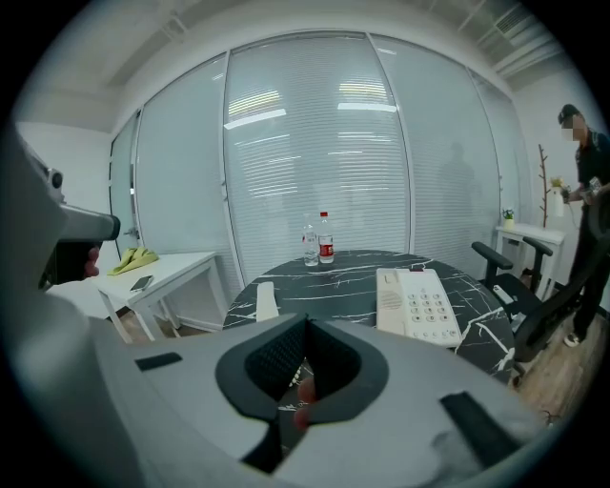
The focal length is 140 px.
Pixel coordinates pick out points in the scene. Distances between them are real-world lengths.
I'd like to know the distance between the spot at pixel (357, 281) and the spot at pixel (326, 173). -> The distance is about 57.8 centimetres.
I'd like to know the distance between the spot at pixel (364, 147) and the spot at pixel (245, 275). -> The distance is about 107.5 centimetres.
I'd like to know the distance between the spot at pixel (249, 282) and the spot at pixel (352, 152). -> The distance is about 102.9 centimetres.
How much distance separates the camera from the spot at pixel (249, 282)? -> Approximately 92.5 centimetres.
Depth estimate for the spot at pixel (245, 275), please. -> That's 91.2 centimetres.
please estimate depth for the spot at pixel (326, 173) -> Maybe 73.3 centimetres.
